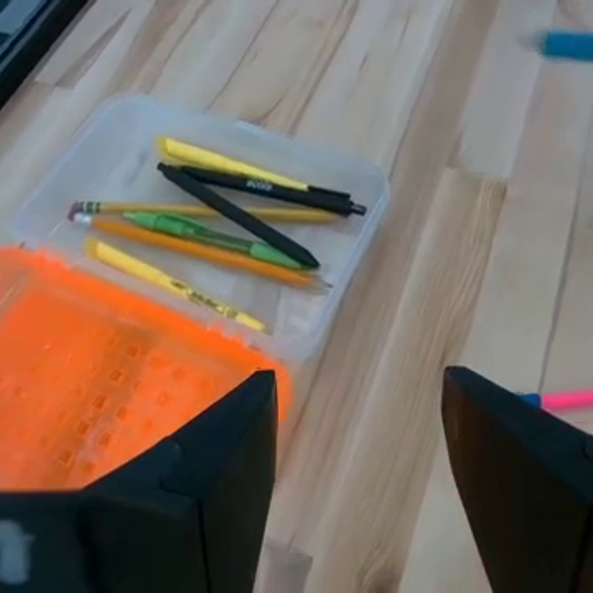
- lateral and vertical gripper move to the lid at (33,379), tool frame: 18 centimetres left, 10 centimetres down
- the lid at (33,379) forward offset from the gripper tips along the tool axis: 19 centimetres
